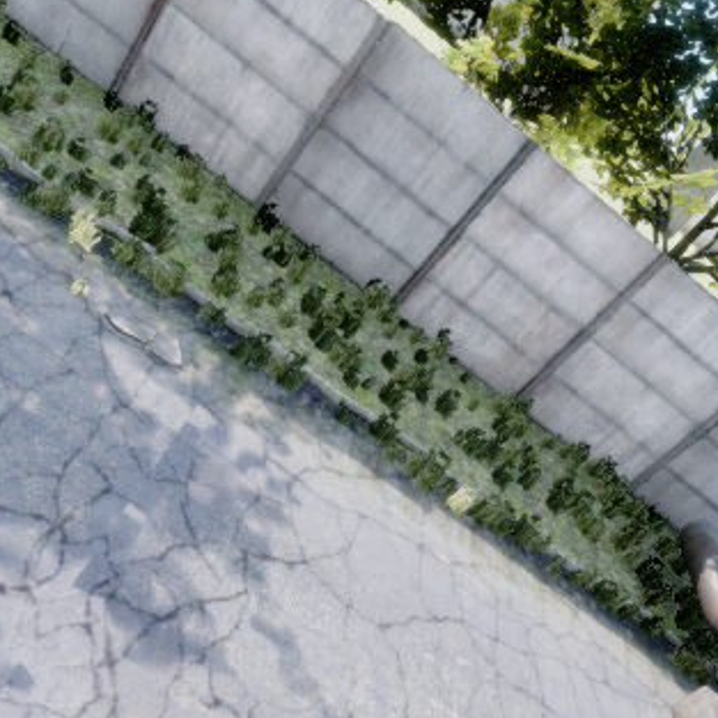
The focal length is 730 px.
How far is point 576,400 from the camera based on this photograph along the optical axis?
43.8 ft

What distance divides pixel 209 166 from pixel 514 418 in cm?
690

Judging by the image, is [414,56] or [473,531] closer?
[473,531]

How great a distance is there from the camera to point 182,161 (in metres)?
12.0

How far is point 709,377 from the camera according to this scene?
41.9ft

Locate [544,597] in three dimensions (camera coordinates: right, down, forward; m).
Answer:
(2.44, 3.12, 9.47)

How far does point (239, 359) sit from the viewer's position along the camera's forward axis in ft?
29.4

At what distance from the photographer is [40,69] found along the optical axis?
11.3 meters

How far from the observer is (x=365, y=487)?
8.75 m

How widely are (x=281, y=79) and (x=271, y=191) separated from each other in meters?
1.79

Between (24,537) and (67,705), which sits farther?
(24,537)

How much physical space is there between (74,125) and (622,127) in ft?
30.6

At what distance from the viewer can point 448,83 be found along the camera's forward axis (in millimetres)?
11337

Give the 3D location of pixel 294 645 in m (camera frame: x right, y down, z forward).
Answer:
(-0.55, 2.50, 6.36)

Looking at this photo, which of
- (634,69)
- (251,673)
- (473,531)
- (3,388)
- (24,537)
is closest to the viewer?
(24,537)

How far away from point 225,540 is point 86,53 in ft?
29.3

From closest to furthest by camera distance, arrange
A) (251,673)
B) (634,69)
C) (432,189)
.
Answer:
(251,673) < (432,189) < (634,69)

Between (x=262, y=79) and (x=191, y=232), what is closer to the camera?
(x=191, y=232)

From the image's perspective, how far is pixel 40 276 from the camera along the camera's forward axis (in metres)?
7.83

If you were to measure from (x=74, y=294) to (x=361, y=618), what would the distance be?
178 inches

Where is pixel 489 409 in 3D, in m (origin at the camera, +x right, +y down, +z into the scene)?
(2.31, 0.90, 12.81)

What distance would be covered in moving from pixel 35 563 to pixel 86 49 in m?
9.37

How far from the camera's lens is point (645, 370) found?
12892 millimetres
